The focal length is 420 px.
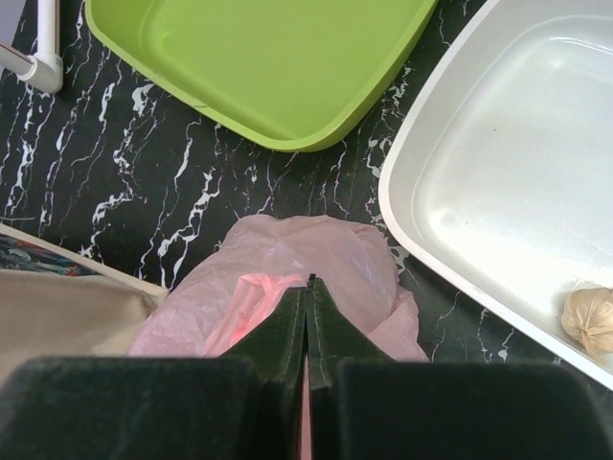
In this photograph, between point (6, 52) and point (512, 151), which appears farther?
point (6, 52)

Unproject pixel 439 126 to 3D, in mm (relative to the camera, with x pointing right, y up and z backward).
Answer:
(117, 91, -363)

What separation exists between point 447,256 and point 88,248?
0.413 m

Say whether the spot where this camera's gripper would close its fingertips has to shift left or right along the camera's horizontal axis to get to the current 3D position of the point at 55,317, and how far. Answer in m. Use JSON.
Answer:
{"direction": "left", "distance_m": 0.212}

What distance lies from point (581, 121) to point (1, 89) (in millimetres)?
728

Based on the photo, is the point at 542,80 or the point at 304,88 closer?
the point at 542,80

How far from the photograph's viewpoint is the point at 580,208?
1.134 ft

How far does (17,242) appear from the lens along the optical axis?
0.438 metres

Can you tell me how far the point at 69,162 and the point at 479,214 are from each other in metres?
0.494

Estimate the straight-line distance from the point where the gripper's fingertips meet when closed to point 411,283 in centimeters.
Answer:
25.4

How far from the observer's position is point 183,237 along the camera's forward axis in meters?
0.465

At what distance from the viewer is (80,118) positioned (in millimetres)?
541

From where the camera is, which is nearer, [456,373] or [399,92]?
[456,373]

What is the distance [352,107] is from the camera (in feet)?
1.122

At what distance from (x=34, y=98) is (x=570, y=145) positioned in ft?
2.143

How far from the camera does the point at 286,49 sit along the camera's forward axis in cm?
45.9

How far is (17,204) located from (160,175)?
0.736 feet

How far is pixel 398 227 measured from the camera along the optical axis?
0.315 m

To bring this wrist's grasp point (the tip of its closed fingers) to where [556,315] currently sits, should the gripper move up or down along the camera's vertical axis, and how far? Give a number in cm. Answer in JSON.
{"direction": "down", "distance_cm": 5.0}

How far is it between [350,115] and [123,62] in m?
0.353

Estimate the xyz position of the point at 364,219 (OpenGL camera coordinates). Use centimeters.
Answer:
(5.7, 1.0, -40.7)

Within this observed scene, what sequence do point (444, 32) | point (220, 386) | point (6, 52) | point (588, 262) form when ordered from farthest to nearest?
1. point (6, 52)
2. point (444, 32)
3. point (588, 262)
4. point (220, 386)

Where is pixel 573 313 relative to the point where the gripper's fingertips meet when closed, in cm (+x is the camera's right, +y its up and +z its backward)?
(20.3, -4.3, -16.1)

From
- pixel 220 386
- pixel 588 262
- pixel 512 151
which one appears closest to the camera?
pixel 220 386

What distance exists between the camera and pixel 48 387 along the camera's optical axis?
3.2 cm

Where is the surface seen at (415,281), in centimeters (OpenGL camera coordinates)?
(10.0, -4.7, -38.1)

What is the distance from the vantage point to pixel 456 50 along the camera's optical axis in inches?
12.71
